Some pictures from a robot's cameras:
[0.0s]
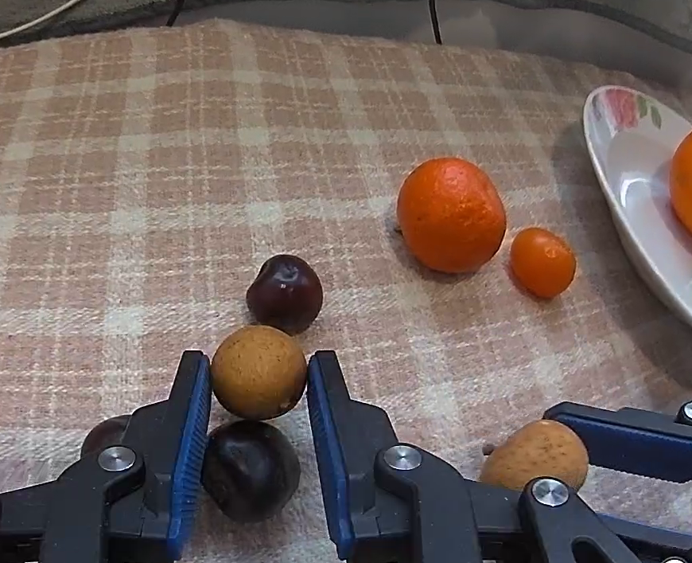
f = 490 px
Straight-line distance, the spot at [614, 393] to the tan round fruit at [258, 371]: 5.7 in.
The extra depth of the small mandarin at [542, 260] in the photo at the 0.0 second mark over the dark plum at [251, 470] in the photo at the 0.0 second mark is 2.5 in.
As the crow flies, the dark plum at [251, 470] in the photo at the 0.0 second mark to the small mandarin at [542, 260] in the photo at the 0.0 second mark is 5.0 in.
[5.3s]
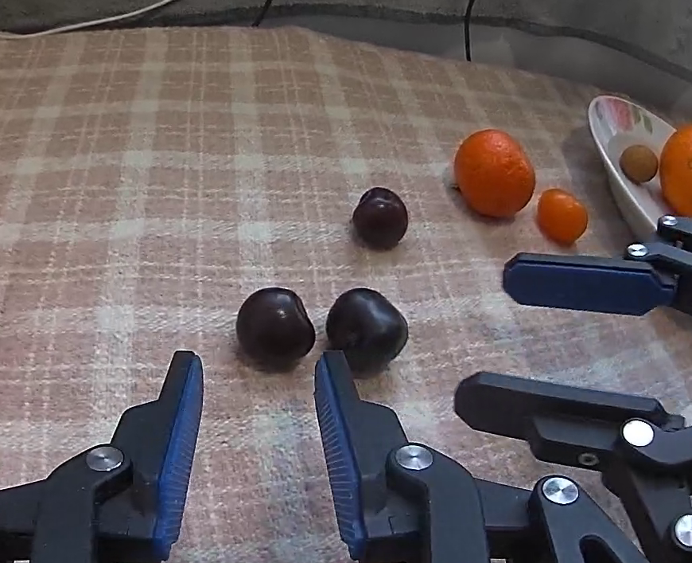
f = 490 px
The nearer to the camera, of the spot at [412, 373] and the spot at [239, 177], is the spot at [412, 373].
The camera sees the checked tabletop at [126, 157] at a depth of 7.3 in.
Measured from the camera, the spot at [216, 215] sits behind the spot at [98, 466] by 4.4 in.
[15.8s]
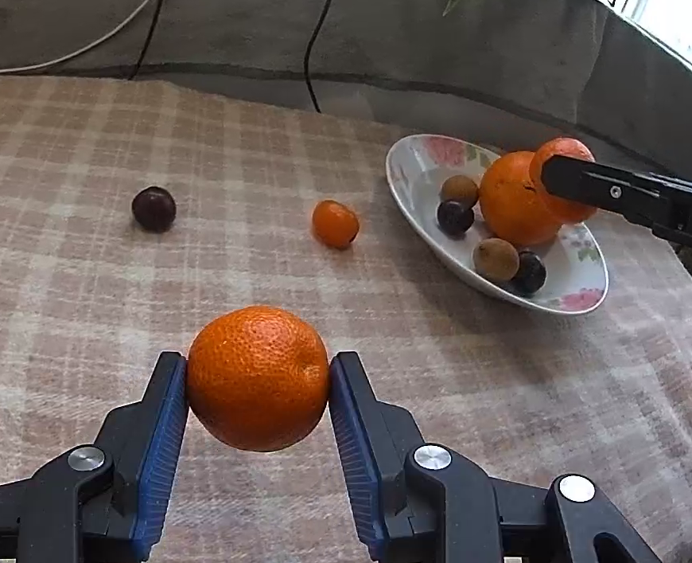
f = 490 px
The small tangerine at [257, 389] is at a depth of 4.1 in.
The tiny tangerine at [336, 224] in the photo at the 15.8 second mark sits 10.8 in from the camera.
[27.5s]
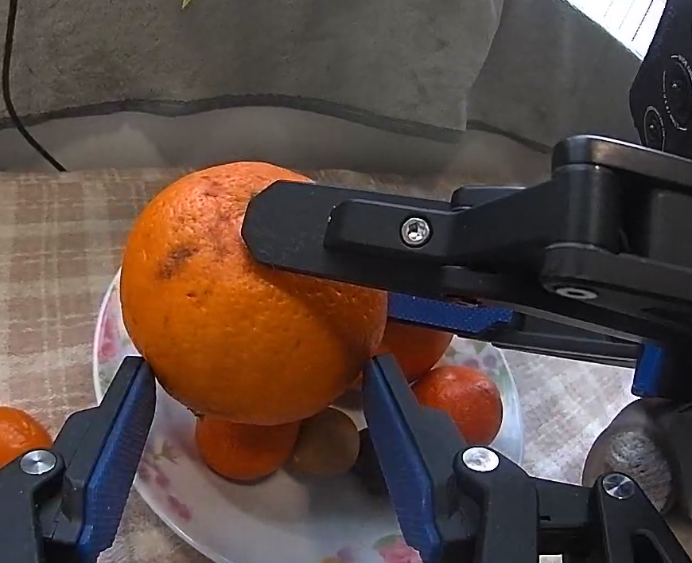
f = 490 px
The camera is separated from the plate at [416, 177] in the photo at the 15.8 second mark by 13.2 in.
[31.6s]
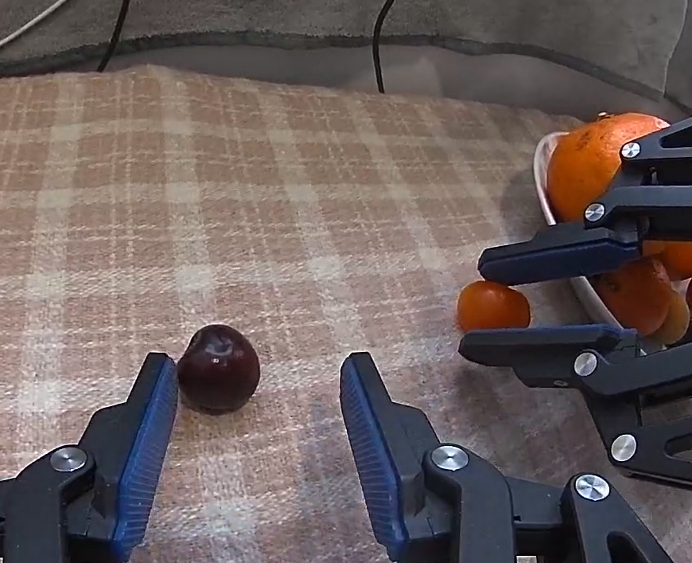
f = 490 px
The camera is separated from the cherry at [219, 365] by 4.9 in.
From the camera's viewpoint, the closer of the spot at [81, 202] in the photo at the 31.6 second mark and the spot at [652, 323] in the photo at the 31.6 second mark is the spot at [81, 202] in the photo at the 31.6 second mark.
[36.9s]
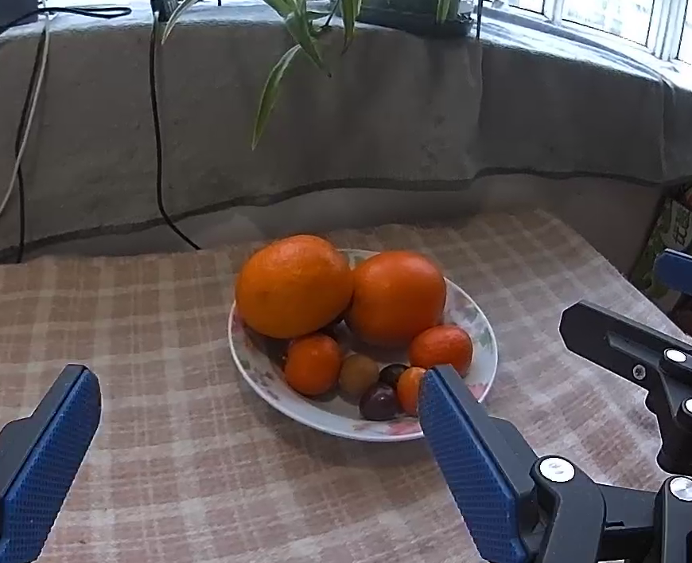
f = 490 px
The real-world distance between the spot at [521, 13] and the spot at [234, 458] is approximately 58.7 in.
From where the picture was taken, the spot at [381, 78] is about 16.3 in away.
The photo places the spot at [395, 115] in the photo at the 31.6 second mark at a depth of 10.4 in.
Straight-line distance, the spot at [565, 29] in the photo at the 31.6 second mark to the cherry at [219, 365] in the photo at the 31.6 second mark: 13.7 in.
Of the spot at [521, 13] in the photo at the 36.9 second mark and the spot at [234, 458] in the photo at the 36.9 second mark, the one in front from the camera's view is the spot at [234, 458] in the photo at the 36.9 second mark.
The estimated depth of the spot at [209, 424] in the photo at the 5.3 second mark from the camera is 5.4 in.
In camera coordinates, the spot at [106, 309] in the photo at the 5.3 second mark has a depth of 5.8 in.
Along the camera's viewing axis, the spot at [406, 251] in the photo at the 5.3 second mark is 8.0 in out.
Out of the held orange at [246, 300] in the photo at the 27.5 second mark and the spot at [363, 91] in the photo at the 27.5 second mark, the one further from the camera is the spot at [363, 91] in the photo at the 27.5 second mark.
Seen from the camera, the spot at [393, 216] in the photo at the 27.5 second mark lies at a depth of 3.3 in.
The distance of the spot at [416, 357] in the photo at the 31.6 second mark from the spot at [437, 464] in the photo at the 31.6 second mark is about 3.5 in.
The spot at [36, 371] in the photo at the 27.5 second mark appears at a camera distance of 6.2 in.
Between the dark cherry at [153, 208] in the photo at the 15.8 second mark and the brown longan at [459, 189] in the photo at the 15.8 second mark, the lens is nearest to the dark cherry.
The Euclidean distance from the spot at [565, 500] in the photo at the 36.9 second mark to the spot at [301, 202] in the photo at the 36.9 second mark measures 16.5 in.
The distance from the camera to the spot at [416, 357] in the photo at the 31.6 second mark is 6.6 in.
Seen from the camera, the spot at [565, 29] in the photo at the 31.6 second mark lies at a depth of 12.3 in.
